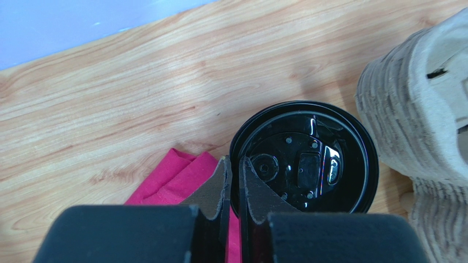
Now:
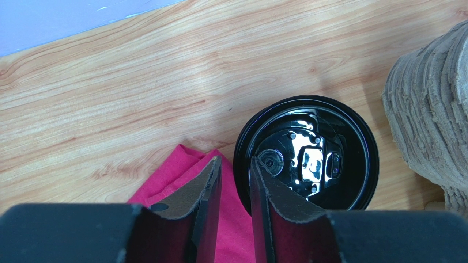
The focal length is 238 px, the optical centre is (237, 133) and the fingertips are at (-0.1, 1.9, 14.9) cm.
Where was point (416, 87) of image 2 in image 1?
[380, 89]
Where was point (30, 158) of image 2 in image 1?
[29, 167]
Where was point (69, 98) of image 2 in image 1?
[65, 108]
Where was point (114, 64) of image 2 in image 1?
[108, 75]
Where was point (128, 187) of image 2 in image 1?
[124, 190]
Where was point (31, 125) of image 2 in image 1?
[29, 135]
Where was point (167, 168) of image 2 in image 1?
[161, 171]
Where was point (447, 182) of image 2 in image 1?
[412, 172]
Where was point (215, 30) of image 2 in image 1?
[202, 41]
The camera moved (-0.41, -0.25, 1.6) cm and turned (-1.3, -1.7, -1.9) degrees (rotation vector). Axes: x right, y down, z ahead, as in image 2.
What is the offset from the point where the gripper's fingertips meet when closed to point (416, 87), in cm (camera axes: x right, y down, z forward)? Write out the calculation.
In image 1: (380, 89)
Lens distortion: small
Without the rotation = (380, 89) rotated by (1.3, 1.7, 1.9) degrees = (392, 88)
Disparity in x = 392 - 416 = -24 px
Pixels from centre = 392 - 237 = 155 px
Depth = (focal length * move right - pixels from centre * move ahead) / disparity = (238 * (-0.41) - 155 * 1.6) / (-24) = (-97.58 - 248) / (-24) = -345.58 / (-24) = 14.4 cm
Right of the camera ≈ 11.0 cm
Down from the camera ≈ -2.9 cm
From the fingertips = (right, down, depth) - fingertips = (11.0, -2.9, 14.4) - (-0.1, 1.9, 14.9) = (11.1, -4.8, -0.5) cm
Between the fingers? no
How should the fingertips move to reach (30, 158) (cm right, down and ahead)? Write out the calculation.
In image 1: (29, 167)
Lens distortion: small, but there's too little parallax to triangulate reliably
Depth by eye ≈ 21.6 cm
Right of the camera ≈ -19.0 cm
Down from the camera ≈ 2.3 cm
From the fingertips = (right, down, depth) - fingertips = (-19.0, 2.3, 21.6) - (-0.1, 1.9, 14.9) = (-18.9, 0.4, 6.7) cm
Between the fingers? no
